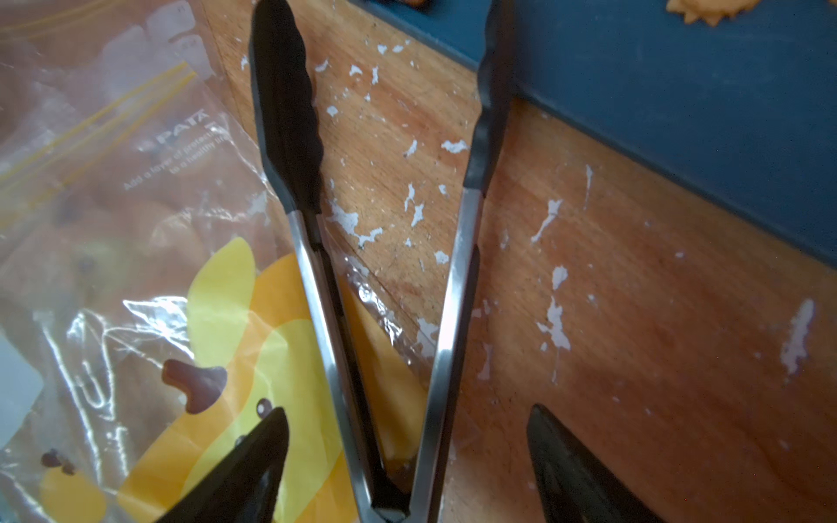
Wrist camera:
remaining gripper advance to the blue tray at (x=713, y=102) (centimeters): 7.6
the blue tray side-to-side offset from the jaws (centimeters; use signs: + is right): 12.8
